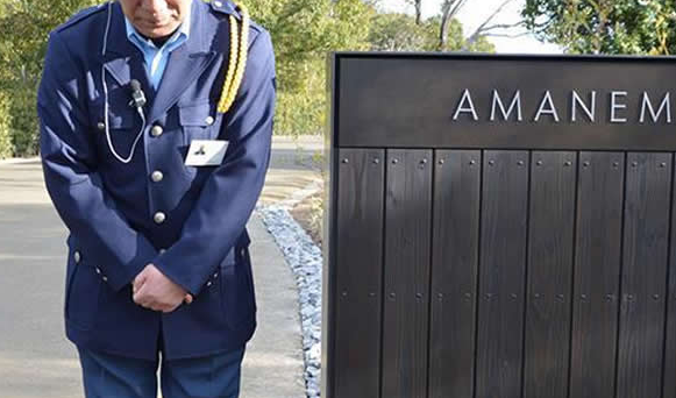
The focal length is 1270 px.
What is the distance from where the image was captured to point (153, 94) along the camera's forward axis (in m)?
3.15

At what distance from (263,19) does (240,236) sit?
3115cm

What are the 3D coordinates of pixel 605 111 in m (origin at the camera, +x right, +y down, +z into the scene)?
(0.64, -0.21, 3.01)

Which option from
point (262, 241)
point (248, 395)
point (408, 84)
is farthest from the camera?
point (262, 241)

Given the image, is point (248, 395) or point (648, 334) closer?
point (648, 334)

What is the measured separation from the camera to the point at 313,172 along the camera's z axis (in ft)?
68.9

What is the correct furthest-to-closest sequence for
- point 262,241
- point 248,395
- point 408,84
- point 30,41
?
1. point 30,41
2. point 262,241
3. point 248,395
4. point 408,84

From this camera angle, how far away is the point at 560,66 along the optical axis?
9.90 ft

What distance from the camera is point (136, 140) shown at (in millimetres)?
3143

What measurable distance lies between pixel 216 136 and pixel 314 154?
63.7 ft

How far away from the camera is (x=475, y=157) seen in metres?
3.02

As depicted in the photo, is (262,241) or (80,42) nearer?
(80,42)

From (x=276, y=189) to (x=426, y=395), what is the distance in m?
14.6

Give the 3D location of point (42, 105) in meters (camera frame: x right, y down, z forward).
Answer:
(-0.72, -0.23, 3.12)

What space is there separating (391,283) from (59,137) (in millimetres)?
883

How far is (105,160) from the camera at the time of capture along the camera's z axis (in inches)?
125

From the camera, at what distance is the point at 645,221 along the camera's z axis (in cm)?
302

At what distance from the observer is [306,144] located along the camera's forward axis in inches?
1234

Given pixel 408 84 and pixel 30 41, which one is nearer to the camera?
pixel 408 84

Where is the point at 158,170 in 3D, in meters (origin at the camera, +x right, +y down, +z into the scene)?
(-0.44, -0.07, 3.14)

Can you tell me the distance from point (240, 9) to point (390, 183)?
2.18 ft

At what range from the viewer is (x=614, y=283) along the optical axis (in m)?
3.03

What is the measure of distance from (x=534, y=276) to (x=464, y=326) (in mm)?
205
